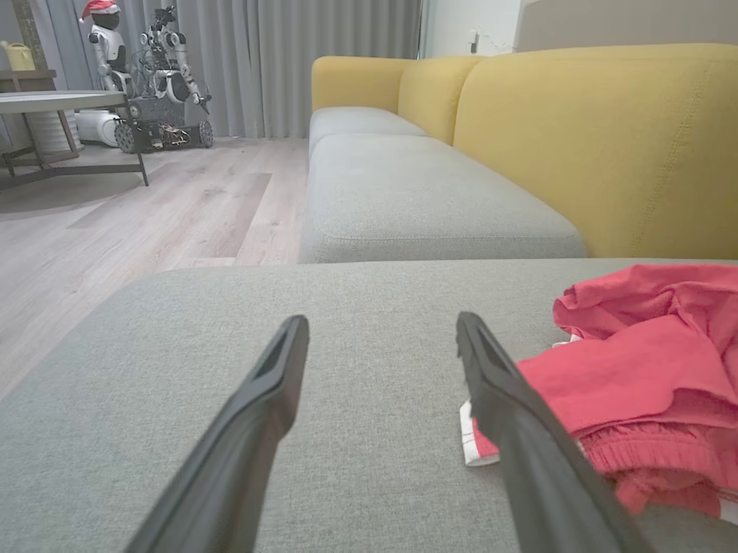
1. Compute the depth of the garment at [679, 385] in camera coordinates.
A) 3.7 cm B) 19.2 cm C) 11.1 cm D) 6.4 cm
B
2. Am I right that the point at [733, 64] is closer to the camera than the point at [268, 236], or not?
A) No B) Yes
B
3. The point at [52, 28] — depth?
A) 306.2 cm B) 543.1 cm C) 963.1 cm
A
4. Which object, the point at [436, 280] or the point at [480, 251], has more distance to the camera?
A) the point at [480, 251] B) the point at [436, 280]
A
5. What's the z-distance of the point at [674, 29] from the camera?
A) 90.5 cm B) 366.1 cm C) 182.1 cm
A
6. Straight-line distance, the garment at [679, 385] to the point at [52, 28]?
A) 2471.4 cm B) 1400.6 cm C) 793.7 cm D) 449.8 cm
D
